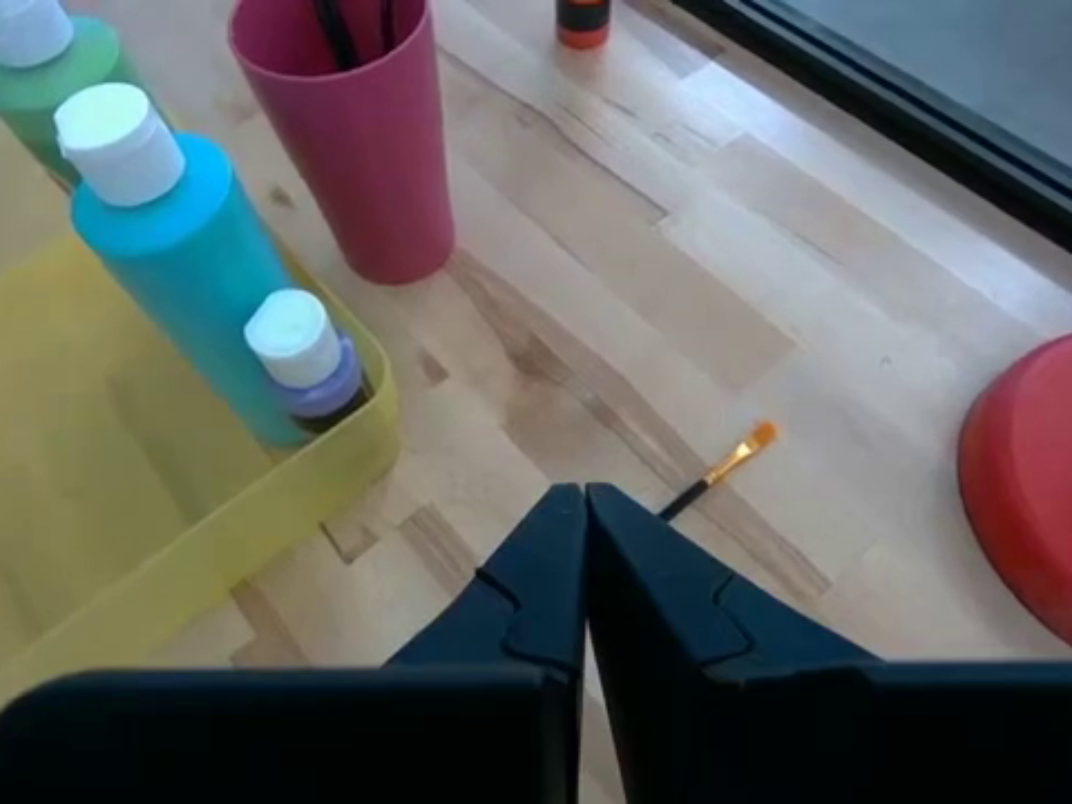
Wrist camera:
Prompt: The smaller bottle at column 56, row 52 should sit in the middle of the final image. Adding canvas is not allowed, only trimming: which side, right or left?
Response: Right

Prompt: After a pan to centre the magenta cup that goes twice as far as needed, on which side of centre does the magenta cup end up, left or right?
Response: Right

Prompt: Left or right: which direction should I push the magenta cup to close its gap with the photo's centre line?
Response: Right

Prompt: If the smaller bottle at column 56, row 52 is going to bump into the small bottle at column 304, row 353 by moving sideways, it has to move which way in the picture, left or right?
Response: Right

